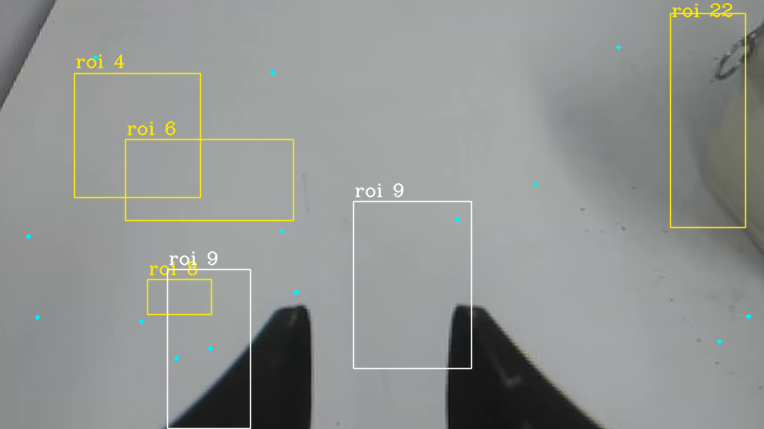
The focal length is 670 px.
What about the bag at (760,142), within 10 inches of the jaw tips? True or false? False.
